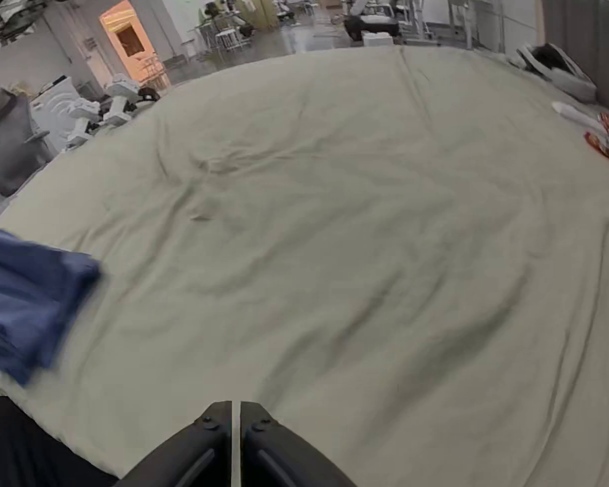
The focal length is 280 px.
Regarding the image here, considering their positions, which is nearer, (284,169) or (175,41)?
(284,169)

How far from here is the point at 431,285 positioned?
0.20 m

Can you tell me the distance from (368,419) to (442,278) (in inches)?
4.55

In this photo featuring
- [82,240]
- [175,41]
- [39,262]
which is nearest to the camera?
[39,262]

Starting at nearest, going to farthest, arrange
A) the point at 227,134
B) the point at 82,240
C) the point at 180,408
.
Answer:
the point at 180,408 < the point at 82,240 < the point at 227,134

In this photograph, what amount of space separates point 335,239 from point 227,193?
143 millimetres

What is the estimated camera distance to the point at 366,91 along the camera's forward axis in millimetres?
485

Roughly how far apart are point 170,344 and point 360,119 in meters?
0.38

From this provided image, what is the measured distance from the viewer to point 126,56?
5.28 m

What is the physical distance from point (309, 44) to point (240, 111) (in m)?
4.21

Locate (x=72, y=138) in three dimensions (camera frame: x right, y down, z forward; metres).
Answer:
(-0.845, -0.453, 0.801)

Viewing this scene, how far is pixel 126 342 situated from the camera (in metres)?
0.20

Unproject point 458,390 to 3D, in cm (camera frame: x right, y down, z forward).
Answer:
(10.1, 8.3, 14.7)

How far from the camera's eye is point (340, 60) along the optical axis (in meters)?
0.69

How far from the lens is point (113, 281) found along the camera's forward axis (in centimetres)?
25.0

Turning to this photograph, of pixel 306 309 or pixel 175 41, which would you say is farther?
pixel 175 41

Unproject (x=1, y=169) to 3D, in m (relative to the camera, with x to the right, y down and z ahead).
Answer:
(-1.758, -0.568, 1.001)

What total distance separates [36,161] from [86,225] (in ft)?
5.00

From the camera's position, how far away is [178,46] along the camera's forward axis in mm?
5340

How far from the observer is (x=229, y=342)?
0.619 feet

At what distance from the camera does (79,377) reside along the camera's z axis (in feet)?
0.58

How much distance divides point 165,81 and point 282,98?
5.37 meters
